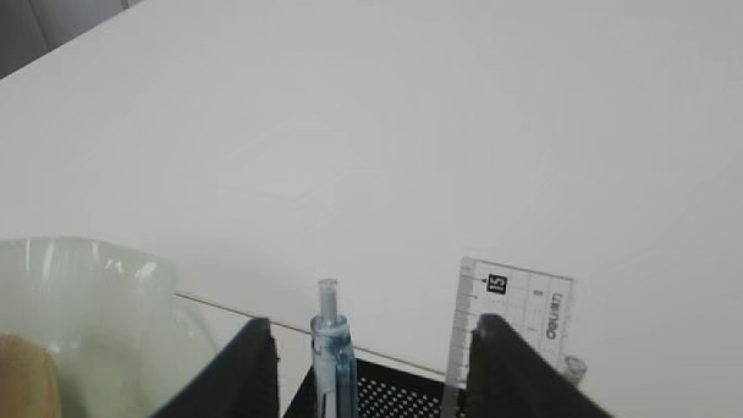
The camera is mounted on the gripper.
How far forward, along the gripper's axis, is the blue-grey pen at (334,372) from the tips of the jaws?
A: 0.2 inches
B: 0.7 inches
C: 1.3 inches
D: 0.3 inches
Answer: C
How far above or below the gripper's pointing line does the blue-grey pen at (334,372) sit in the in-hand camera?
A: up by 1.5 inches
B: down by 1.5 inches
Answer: B
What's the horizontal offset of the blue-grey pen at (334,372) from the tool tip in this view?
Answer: Left by 0.4 inches
